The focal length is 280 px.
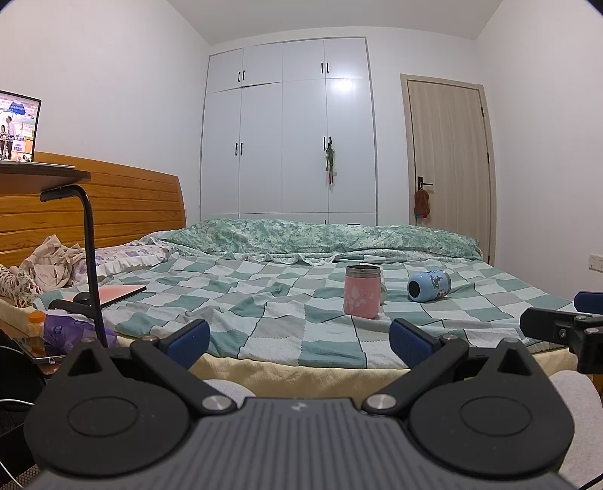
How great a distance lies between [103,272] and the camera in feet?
2.830

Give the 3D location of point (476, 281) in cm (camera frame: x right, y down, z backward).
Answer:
(53.6, 9.2, -74.5)

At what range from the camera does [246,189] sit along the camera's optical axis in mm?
2561

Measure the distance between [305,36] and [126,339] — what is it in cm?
302.4

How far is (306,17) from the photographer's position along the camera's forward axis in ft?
6.787

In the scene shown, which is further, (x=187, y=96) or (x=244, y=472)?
(x=187, y=96)

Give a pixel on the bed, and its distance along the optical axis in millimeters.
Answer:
(286,371), 374 millimeters

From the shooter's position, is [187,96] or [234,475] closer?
[234,475]

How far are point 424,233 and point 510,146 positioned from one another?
1577 millimetres

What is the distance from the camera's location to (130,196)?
156.6 centimetres

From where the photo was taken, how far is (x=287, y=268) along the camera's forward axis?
3.786 ft

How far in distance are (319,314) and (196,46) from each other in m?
2.984

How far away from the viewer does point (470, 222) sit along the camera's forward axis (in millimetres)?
2242

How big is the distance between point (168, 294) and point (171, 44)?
2365 mm

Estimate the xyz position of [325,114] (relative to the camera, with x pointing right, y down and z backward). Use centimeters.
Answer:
(21.3, -125.5, -235.0)

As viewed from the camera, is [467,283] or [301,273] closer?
[467,283]

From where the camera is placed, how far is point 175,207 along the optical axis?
211.3cm

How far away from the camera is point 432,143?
222.2 centimetres
